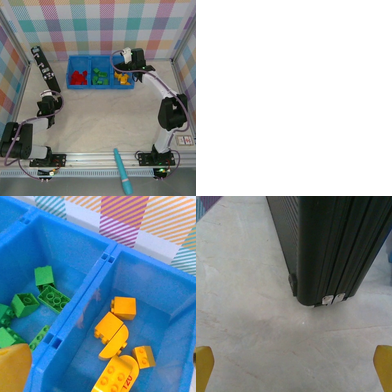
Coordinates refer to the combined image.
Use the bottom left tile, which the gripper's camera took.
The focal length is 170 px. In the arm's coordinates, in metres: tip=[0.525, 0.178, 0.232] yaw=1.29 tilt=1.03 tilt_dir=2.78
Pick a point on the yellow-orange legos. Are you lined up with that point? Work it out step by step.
Yellow-orange legos: pixel (117, 331)
Where the gripper would land if it went straight down: (95, 380)
Error right in the image ≈ 0.032 m
Error up in the image ≈ 0.072 m
Image right, in the arm's axes = (cos(yaw), sin(yaw)) = (cos(1.29), sin(1.29)) = (0.277, 0.961)
Image up, in the arm's axes = (-sin(yaw), cos(yaw)) = (-0.961, 0.277)
Move = error right × image right + error up × image up = 0.032 × (0.277, 0.961) + 0.072 × (-0.961, 0.277) = (-0.060, 0.051) m
Goal = tip + move = (0.525, 0.178) + (-0.060, 0.051) = (0.465, 0.229) m
Distance to move = √((-0.060)² + 0.051²) = 0.079 m
Lined up (within 0.02 m)? 0.079 ≥ 0.02, so no
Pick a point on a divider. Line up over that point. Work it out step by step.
Divider: pixel (107, 258)
Where the gripper would land if it went straight down: (95, 380)
Error right in the image ≈ 0.006 m
Error up in the image ≈ 0.153 m
Image right, in the arm's axes = (cos(yaw), sin(yaw)) = (cos(1.29), sin(1.29)) = (0.277, 0.961)
Image up, in the arm's axes = (-sin(yaw), cos(yaw)) = (-0.961, 0.277)
Move = error right × image right + error up × image up = 0.006 × (0.277, 0.961) + 0.153 × (-0.961, 0.277) = (-0.145, 0.048) m
Goal = tip + move = (0.525, 0.178) + (-0.145, 0.048) = (0.380, 0.226) m
Distance to move = √((-0.145)² + 0.048²) = 0.153 m
Already lined up (within 0.02 m)? 0.153 ≥ 0.02, so no
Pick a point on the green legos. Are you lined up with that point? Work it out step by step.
Green legos: pixel (24, 305)
Where the gripper would land if it went straight down: (95, 380)
Error right in the image ≈ -0.130 m
Error up in the image ≈ 0.115 m
Image right, in the arm's axes = (cos(yaw), sin(yaw)) = (cos(1.29), sin(1.29)) = (0.277, 0.961)
Image up, in the arm's axes = (-sin(yaw), cos(yaw)) = (-0.961, 0.277)
Move = error right × image right + error up × image up = -0.130 × (0.277, 0.961) + 0.115 × (-0.961, 0.277) = (-0.147, -0.093) m
Goal = tip + move = (0.525, 0.178) + (-0.147, -0.093) = (0.378, 0.085) m
Distance to move = √((-0.147)² + (-0.093)²) = 0.174 m
Lined up (within 0.02 m)? 0.174 ≥ 0.02, so no
